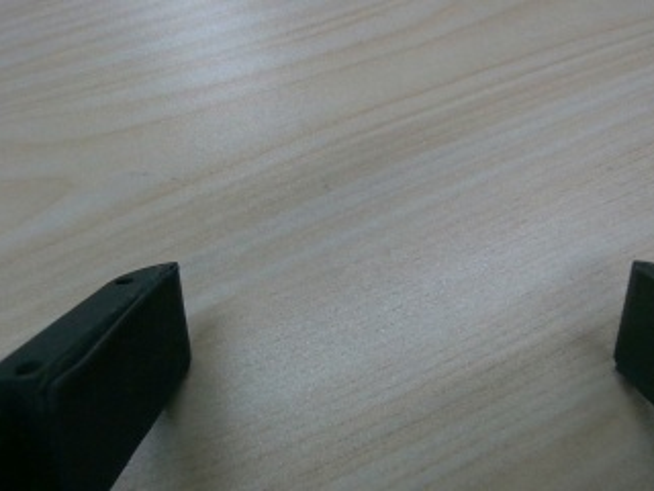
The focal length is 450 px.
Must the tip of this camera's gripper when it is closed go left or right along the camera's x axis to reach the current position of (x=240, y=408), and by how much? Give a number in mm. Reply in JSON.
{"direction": "left", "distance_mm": 39}

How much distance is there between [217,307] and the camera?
11.5cm

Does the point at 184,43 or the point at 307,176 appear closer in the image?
the point at 307,176

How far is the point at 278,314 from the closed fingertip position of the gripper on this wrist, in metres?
0.033

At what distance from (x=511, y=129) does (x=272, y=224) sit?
0.076 meters

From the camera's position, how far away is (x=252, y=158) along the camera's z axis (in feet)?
0.430

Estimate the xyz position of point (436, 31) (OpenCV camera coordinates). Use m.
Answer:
(0.039, -0.076, 0.153)

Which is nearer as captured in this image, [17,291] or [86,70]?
[17,291]

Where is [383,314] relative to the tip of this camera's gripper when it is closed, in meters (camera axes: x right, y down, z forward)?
(-0.006, 0.010, -0.002)

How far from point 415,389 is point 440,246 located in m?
0.038

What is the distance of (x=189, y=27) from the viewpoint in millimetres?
163

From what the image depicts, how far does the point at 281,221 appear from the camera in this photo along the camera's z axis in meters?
0.123

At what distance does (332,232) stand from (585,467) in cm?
8.1

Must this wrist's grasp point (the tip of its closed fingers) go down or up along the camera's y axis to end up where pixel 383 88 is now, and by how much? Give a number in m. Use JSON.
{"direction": "up", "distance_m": 0.057}

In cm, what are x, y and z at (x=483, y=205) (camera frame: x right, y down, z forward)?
(4.3, -1.1, 11.9)

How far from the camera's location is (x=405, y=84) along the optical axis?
5.51 inches

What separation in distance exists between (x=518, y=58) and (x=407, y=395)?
11.6cm

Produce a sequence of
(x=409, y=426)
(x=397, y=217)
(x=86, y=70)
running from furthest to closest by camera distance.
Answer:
(x=86, y=70)
(x=397, y=217)
(x=409, y=426)

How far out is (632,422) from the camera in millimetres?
94

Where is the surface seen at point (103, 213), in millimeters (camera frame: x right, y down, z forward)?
(-60, -9, 126)

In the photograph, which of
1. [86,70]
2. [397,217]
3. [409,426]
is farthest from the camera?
[86,70]

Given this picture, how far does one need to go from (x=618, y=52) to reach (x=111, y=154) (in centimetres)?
16.5

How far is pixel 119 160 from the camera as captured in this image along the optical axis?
133 mm

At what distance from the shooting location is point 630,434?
0.093 m

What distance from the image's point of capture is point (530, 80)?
13.7cm

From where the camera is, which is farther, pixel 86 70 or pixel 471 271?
pixel 86 70

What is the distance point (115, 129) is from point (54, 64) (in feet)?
0.124
